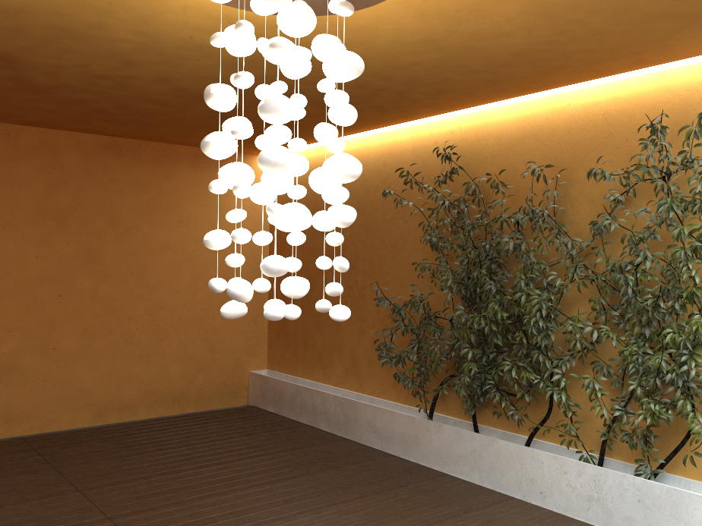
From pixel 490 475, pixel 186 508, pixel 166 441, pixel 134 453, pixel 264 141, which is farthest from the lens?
pixel 166 441

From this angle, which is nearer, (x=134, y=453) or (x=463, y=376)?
(x=463, y=376)

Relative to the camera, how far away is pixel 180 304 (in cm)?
754

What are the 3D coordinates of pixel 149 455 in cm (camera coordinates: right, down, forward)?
(-176, 168, 593)

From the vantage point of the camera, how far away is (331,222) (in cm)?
261

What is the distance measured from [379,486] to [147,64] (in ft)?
11.4

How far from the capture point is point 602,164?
14.1 feet

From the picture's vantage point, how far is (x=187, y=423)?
7.06 m

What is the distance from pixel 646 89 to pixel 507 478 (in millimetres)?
2921

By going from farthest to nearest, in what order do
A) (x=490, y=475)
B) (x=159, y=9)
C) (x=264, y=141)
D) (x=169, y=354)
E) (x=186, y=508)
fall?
1. (x=169, y=354)
2. (x=490, y=475)
3. (x=186, y=508)
4. (x=159, y=9)
5. (x=264, y=141)

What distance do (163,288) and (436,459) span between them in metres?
3.58

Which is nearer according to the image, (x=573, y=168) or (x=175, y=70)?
(x=175, y=70)

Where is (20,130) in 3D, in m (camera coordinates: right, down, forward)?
(-3.18, -1.28, 6.52)

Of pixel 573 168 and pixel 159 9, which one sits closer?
pixel 159 9

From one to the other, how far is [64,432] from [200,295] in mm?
1981

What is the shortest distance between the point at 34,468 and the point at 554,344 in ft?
13.9

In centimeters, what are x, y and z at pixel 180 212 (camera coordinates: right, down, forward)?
(-190, -56, 752)

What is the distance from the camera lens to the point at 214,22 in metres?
3.61

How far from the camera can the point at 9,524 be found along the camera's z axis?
4354mm

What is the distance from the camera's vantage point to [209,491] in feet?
16.5

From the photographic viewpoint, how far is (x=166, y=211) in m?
7.42

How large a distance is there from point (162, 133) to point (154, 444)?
3050 mm

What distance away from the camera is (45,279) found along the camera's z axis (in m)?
6.67
